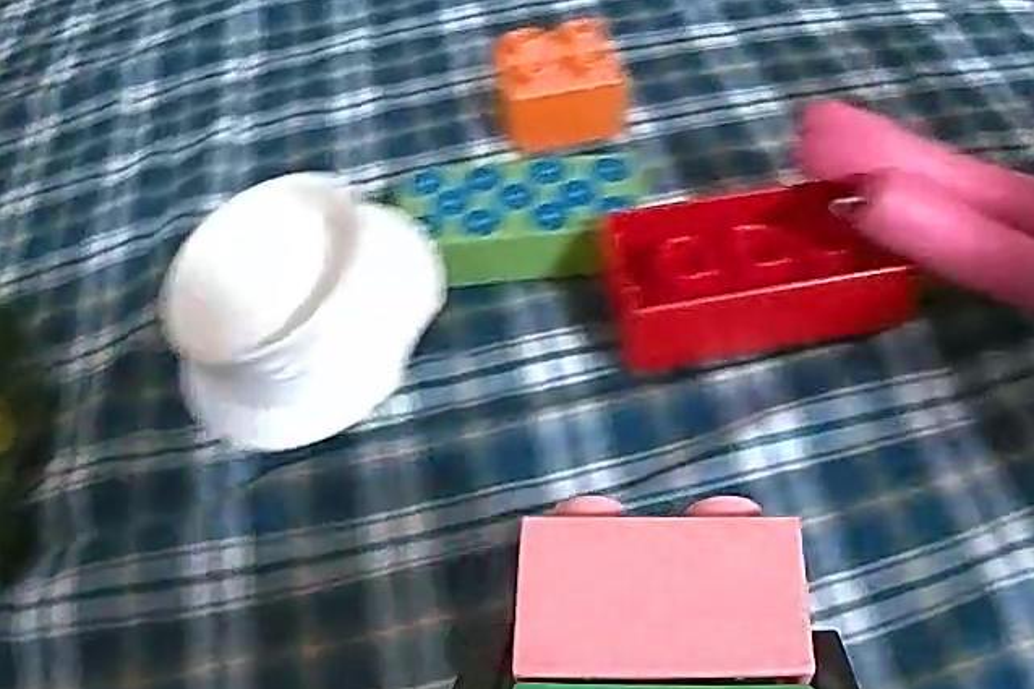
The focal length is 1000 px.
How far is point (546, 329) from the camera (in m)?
0.224
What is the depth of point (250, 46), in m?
0.310
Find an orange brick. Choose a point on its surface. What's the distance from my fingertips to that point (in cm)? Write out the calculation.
Where the fingertips would meet: at (647, 653), depth ≈ 13.1 cm
Orange brick: at (558, 85), depth ≈ 25.7 cm
Ahead = object depth - fingertip depth = 25.7 - 13.1 = 12.6 cm
Right of the fingertips ≈ -2.4 cm
Down from the fingertips ≈ -11.7 cm
Total distance = √(ahead² + right² + down²) = √(12.6² + (-2.4)² + (-11.7)²) = 17.4 cm
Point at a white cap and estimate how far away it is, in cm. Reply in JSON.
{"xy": [297, 308], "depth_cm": 19.8}
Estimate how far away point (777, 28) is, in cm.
30.8
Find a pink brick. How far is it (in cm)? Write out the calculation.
Location: (660, 618)
Edge pixels: (514, 597), (807, 597)
Span in pixels = 807 - 514 = 293 px
True span ≈ 3.2 cm
Depth = focal length · true span / span in pixels = 1000 · 3.2 / 293 = 10.9 cm
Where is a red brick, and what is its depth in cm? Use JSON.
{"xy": [754, 276], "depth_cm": 21.1}
